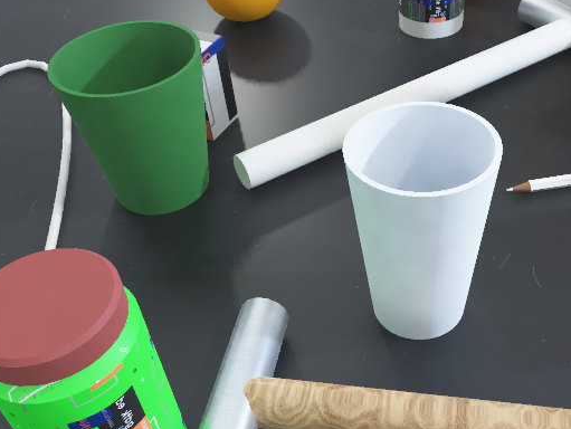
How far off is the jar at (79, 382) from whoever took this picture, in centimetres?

~25.5 cm

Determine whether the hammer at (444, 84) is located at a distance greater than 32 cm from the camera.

yep

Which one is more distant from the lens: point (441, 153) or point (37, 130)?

point (37, 130)

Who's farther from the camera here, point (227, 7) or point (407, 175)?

point (227, 7)

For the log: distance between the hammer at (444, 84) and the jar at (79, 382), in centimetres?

~36.5 cm

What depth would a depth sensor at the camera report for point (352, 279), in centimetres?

~41.6 cm

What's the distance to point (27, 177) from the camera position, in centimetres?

~52.9 cm

